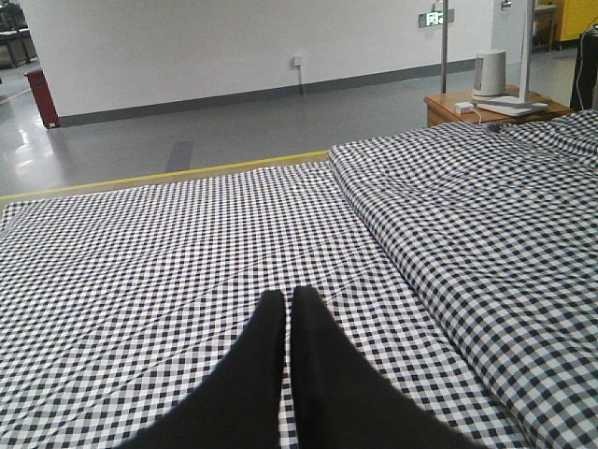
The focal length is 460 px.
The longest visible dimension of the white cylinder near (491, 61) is 0.6 feet.
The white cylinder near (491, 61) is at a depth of 6.1 feet.
